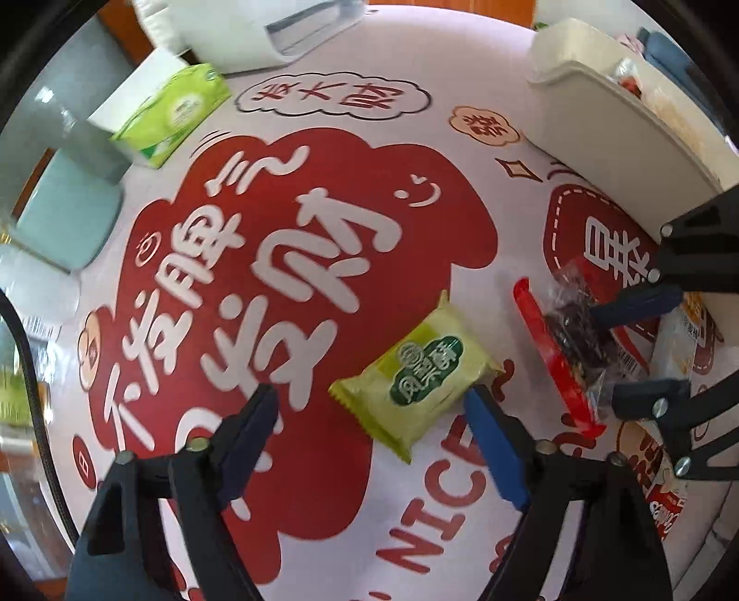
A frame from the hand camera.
**hey which is further back, the spot at column 327, row 329 or the spot at column 134, row 250**
spot at column 134, row 250

**Work out how far the spot at column 134, row 250 is from the spot at column 407, row 294. I need it in mm. Leave out the unit.**
240

**The spot at column 509, row 529 to the spot at column 277, row 126, how far (mm)? Leave out the unit.**
324

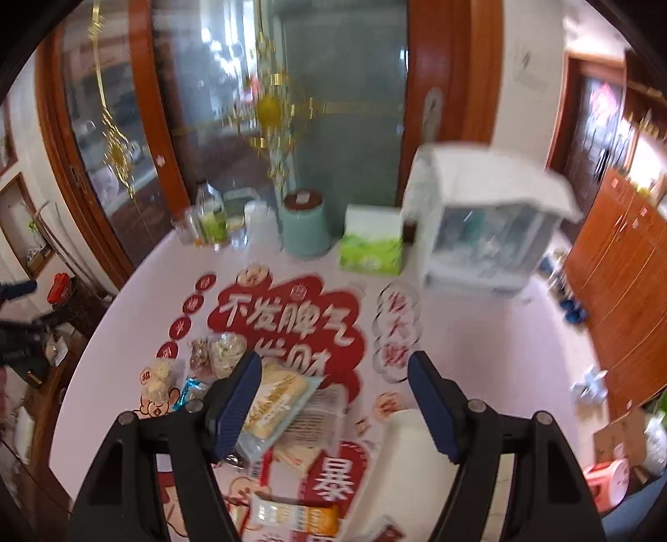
**hey which is further back, the spot at column 248, row 266 or the spot at column 461, row 134**
spot at column 248, row 266

**Work out how far the spot at column 248, row 266 is from the spot at column 268, row 302. I need it in mm. Leave out the unit.**
129

**The spot at column 488, row 398 to the spot at column 403, row 228, how far (mm)? Leave out the unit.**
397

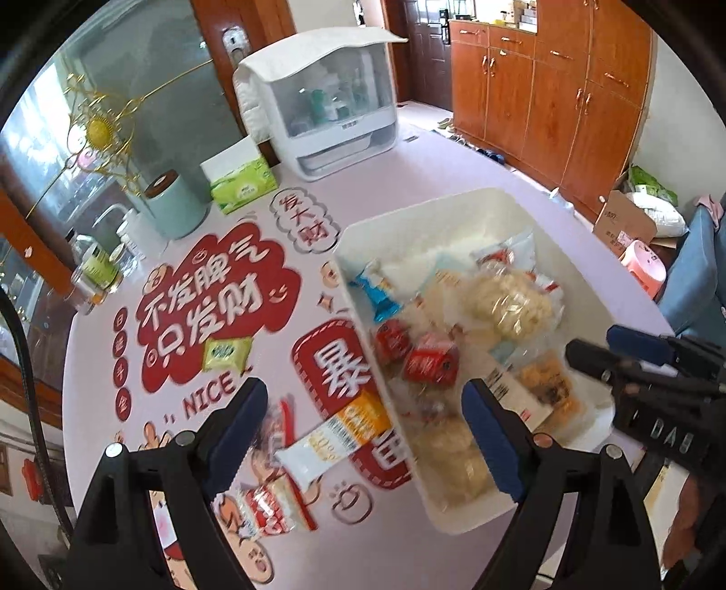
**hey which is further back, the spot at column 301, row 431 or the spot at column 409, row 486**
spot at column 301, row 431

**Work out how far the spot at column 262, row 521 is from the spot at column 413, row 428. I need it in mm. Leave out the unit.**
189

**The spot at column 420, row 206 to the spot at column 585, row 312, how far (mm)? Leave out the unit.**
226

